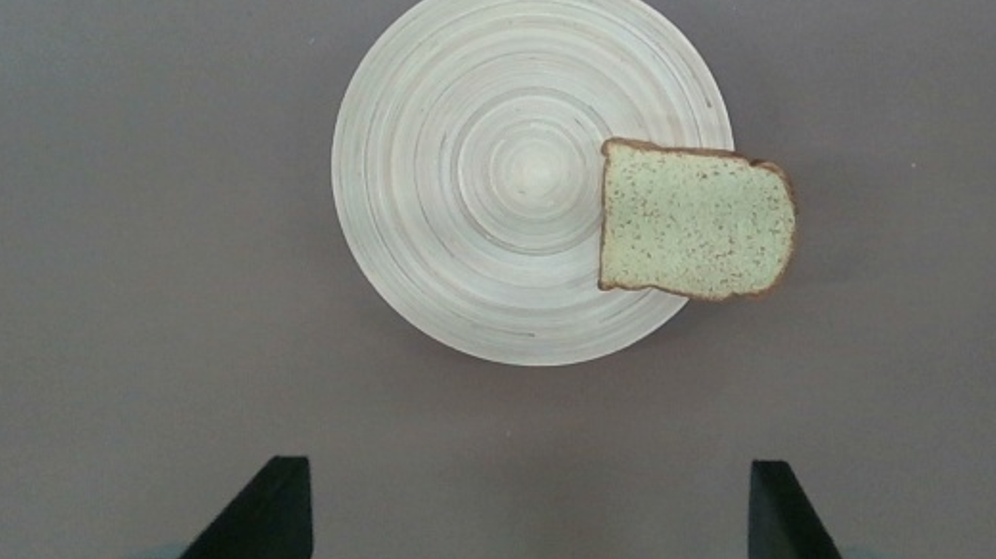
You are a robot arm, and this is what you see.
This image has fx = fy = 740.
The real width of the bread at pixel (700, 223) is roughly 13.6cm.
